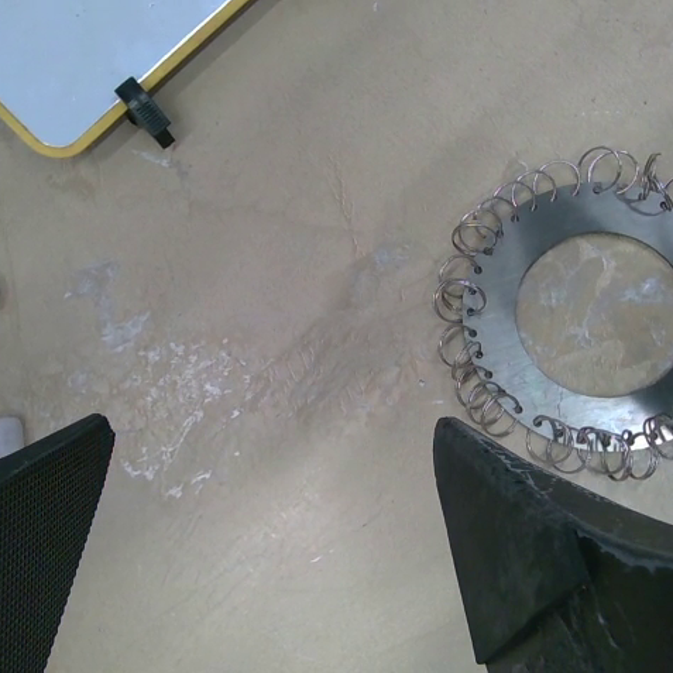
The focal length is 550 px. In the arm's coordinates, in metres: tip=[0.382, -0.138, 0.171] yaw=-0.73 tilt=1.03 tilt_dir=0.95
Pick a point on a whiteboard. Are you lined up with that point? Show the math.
Whiteboard: at (51, 55)
Spot straight below the gripper: (333, 437)
Gap right in the image: about -0.143 m
Gap up in the image: about 0.202 m
Image right, in the arm's axes = (cos(yaw), sin(yaw)) = (cos(-0.73), sin(-0.73)) = (0.745, -0.667)
Image up, in the arm's axes = (-sin(yaw), cos(yaw)) = (0.667, 0.745)
Move = gap right * image right + gap up * image up = -0.143 * (0.745, -0.667) + 0.202 * (0.667, 0.745) = (0.028, 0.246) m
Goal = tip + move = (0.382, -0.138) + (0.028, 0.246) = (0.410, 0.108) m
Distance to move = sqrt(0.028^2 + 0.246^2) = 0.248 m
Lined up (within 0.02 m)? 0.248 >= 0.02, so no
